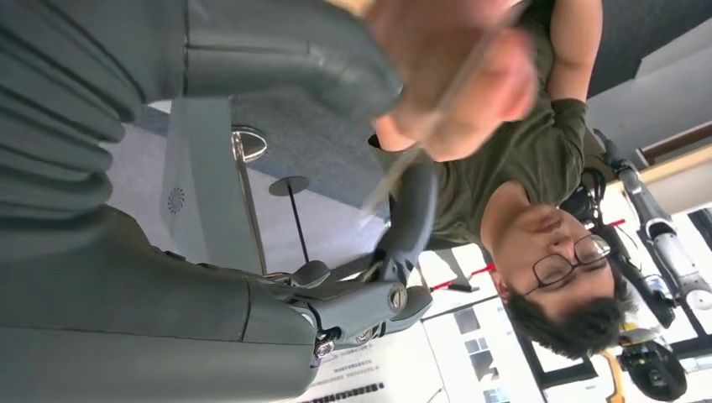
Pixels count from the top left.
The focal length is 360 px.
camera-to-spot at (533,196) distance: 636 millimetres
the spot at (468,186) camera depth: 614 millimetres
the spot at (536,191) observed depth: 636 millimetres
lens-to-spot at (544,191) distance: 644 millimetres
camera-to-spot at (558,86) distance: 674 millimetres
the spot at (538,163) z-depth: 637 millimetres
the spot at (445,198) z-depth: 608 millimetres
